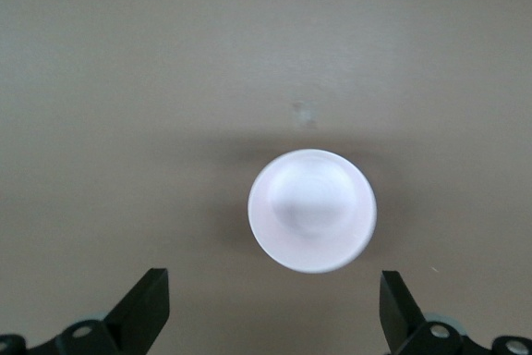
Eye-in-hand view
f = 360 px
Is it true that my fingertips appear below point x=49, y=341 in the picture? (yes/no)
No
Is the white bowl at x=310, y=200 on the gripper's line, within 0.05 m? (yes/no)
Yes
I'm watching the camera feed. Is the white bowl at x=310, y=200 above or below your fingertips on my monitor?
Above
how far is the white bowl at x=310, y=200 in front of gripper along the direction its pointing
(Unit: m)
Roughly 0.224 m
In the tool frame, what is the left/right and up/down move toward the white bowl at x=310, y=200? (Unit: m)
0.023 m to the right and 0.021 m down
